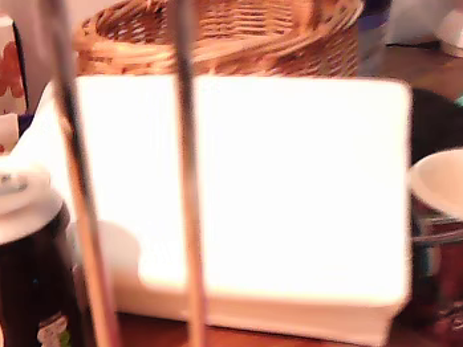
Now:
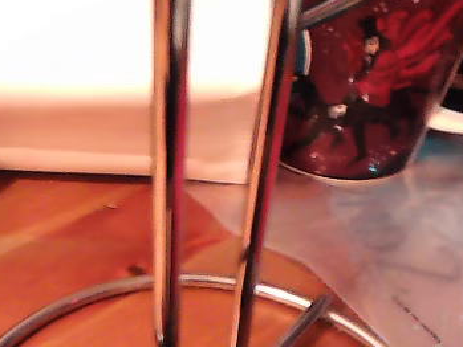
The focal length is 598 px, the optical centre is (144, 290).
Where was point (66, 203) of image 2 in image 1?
out of view
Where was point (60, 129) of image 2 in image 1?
[241, 309]
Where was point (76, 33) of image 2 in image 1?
[259, 252]
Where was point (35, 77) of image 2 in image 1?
[230, 283]
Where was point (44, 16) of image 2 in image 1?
[237, 236]
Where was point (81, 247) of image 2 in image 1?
out of view
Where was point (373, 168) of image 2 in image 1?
out of view
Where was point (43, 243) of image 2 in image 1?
out of view
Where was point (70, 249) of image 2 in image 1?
out of view
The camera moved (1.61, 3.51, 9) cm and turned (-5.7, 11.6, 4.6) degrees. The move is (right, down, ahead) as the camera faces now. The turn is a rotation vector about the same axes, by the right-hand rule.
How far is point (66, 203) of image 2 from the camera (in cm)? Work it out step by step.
Same point in image 1: out of view, so can't triangulate
Depth by eye ≈ 23.9 cm
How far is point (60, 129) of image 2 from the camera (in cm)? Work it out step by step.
Same point in image 1: (241, 309)
Lens distortion: small
Corrected for the turn = (241, 309) rotated by (5.7, -11.6, -4.6) degrees = (118, 247)
Disparity in y = 247 − 129 = 118 px
Pixels from centre = 247 − 290 = -43 px
Depth = (focal length × move down − pixels from centre × move ahead) / disparity = (598 × 3.51 − (-43) × 9) / 118 = (2098.98 − (-387)) / 118 = 2485.98 / 118 = 21.1 cm
